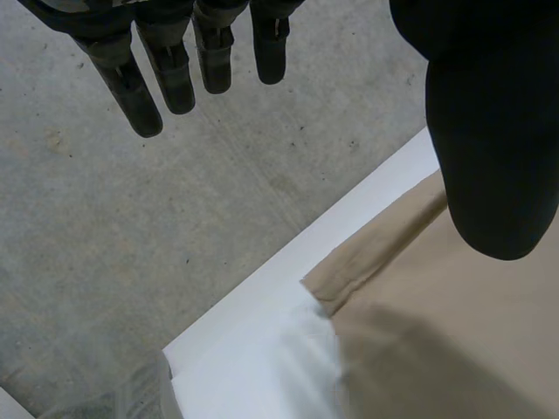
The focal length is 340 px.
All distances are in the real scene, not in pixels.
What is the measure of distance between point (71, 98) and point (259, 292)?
1.540 ft

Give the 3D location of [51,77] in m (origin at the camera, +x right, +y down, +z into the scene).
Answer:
(-0.394, -0.233, 0.584)

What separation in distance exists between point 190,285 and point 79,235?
0.216 meters

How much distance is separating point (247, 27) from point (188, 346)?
603 millimetres

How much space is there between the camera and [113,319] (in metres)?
0.619

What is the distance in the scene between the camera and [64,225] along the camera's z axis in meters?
0.594

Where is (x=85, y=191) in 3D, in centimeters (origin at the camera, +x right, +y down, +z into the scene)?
(-34.5, -3.7, 60.2)

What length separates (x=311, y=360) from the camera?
0.309 m

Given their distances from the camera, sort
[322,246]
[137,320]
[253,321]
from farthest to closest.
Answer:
1. [137,320]
2. [322,246]
3. [253,321]

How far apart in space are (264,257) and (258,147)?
0.718ft

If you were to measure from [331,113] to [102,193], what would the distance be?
1.557 feet

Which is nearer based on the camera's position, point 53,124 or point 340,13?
point 53,124

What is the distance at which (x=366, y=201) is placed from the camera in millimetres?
596

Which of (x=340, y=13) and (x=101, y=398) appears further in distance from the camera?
(x=340, y=13)

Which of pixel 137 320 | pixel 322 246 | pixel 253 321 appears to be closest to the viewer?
pixel 253 321

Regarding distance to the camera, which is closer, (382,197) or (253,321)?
(253,321)

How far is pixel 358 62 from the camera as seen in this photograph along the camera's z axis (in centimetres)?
73.9

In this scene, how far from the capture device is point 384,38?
756 mm

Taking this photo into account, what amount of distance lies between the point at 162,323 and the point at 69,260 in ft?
0.655

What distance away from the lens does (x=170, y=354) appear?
0.580 meters

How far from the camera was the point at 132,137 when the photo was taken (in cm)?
62.1

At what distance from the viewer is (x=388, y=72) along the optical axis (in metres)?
0.759

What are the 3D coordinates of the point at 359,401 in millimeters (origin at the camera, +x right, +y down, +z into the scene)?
(55, 132, 237)
